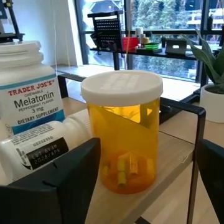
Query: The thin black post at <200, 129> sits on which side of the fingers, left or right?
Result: right
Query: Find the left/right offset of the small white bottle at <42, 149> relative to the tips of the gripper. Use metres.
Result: left 0.063
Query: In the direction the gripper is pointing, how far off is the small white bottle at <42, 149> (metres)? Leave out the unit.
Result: 0.009
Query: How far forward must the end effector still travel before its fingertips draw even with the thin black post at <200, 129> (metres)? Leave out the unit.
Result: 0.047
